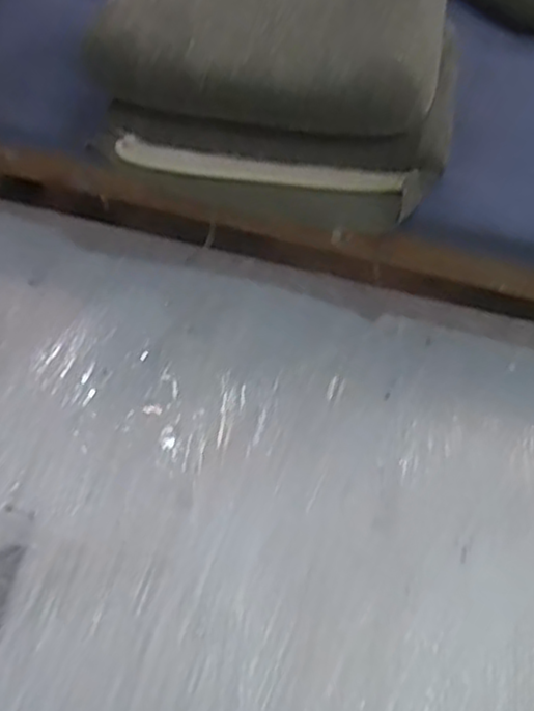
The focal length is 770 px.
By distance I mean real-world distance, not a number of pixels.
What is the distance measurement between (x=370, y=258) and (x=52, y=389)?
47.5 cm

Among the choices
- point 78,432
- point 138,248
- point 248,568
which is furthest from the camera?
point 138,248

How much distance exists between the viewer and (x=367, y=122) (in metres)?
0.931

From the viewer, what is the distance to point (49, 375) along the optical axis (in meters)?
0.936

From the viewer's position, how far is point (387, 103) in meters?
0.914

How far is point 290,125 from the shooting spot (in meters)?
0.962

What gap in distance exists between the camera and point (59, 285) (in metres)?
1.055

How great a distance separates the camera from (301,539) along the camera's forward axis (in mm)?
799

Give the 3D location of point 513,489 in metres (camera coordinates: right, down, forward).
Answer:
(0.272, 0.149, 0.855)

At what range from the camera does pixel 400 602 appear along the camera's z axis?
2.488 ft

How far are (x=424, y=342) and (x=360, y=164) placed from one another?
0.788 ft

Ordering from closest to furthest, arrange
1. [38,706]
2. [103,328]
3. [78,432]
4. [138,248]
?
[38,706], [78,432], [103,328], [138,248]

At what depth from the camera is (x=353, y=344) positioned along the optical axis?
3.312 ft

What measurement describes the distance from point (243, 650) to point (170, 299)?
48.4 centimetres

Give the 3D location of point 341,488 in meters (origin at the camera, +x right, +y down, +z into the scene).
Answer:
(0.082, 0.146, 0.842)

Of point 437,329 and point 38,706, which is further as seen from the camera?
point 437,329

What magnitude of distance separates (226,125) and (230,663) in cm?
64.0

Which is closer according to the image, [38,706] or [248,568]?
[38,706]

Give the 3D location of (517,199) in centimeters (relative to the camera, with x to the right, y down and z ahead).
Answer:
(33.0, -20.4, 104.6)

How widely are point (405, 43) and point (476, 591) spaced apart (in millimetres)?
664

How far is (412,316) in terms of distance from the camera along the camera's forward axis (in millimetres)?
1054

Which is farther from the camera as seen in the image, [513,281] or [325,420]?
[513,281]

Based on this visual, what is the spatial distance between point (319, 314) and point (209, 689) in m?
0.529
